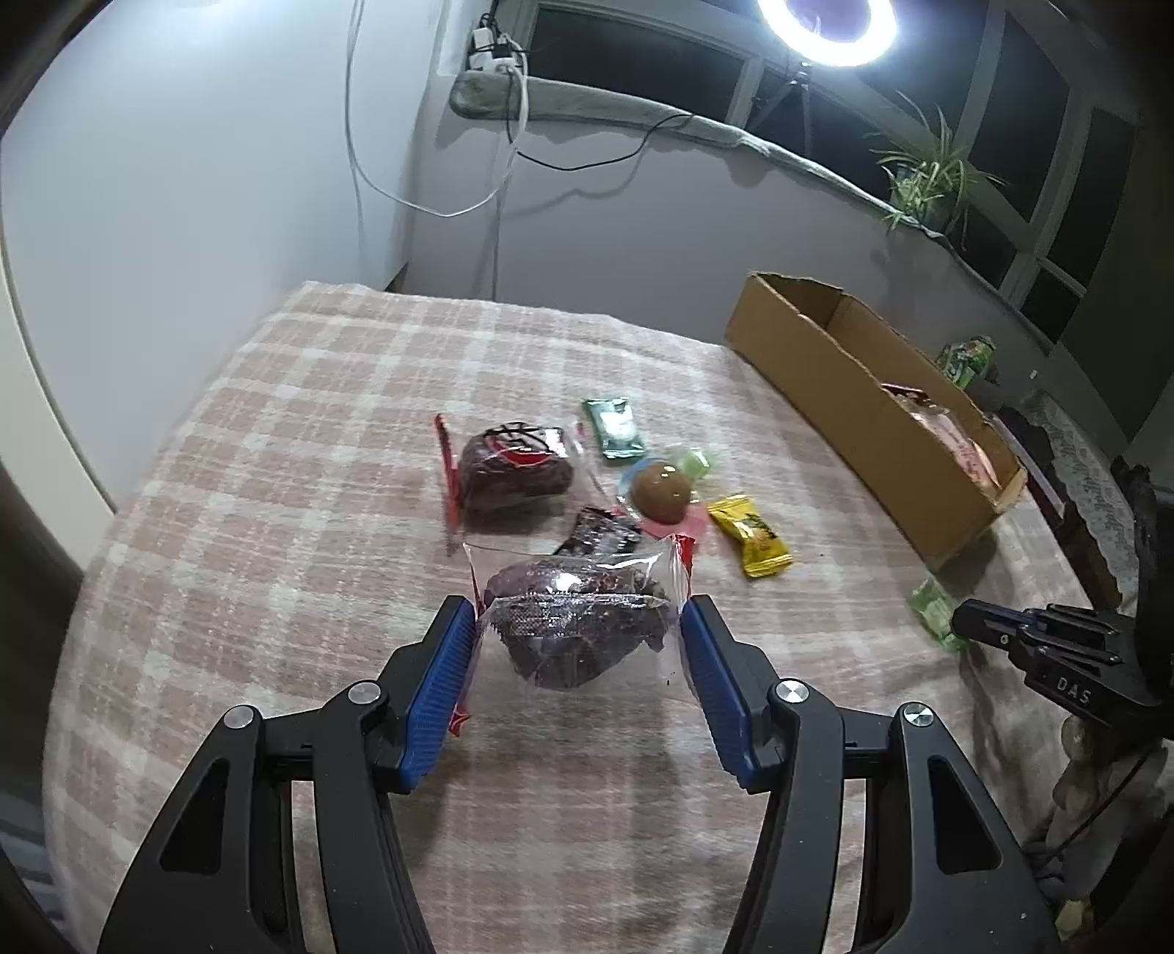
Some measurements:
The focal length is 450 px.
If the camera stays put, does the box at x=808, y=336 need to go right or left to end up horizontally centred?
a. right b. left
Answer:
b
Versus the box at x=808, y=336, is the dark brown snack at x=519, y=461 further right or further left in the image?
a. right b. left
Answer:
b
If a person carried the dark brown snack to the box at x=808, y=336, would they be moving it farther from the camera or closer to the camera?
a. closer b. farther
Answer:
b
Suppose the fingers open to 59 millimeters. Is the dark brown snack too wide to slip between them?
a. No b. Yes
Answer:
a
